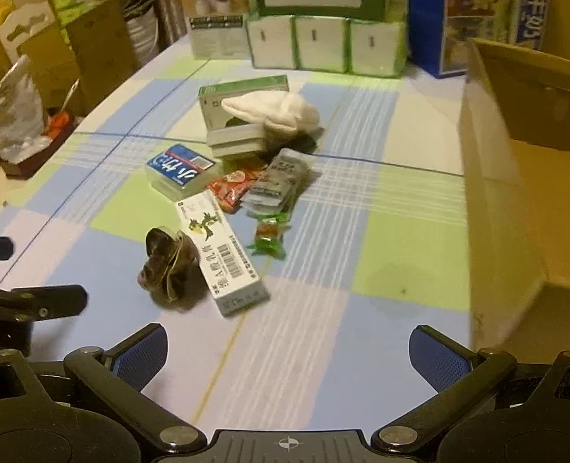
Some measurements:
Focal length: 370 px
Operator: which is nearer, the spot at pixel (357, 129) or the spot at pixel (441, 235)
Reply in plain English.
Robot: In the depth comparison of the spot at pixel (357, 129) and the spot at pixel (441, 235), the closer one is the spot at pixel (441, 235).
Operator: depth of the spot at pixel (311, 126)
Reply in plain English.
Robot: From the lens, the spot at pixel (311, 126) is about 43.4 centimetres away.
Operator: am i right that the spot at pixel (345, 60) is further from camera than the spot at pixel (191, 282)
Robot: Yep.
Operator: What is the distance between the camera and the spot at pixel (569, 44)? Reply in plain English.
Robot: The distance from the camera to the spot at pixel (569, 44) is 54.0 centimetres.
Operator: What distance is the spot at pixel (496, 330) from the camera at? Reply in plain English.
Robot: From where the picture was taken, the spot at pixel (496, 330) is about 19.8 centimetres away.
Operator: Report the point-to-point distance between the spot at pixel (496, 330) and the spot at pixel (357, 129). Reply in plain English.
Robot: The Euclidean distance from the spot at pixel (496, 330) to the spot at pixel (357, 129) measures 31.9 centimetres.
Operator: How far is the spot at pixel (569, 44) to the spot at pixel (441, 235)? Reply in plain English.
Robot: The segment joining the spot at pixel (569, 44) and the spot at pixel (441, 235) has a length of 62.9 centimetres.
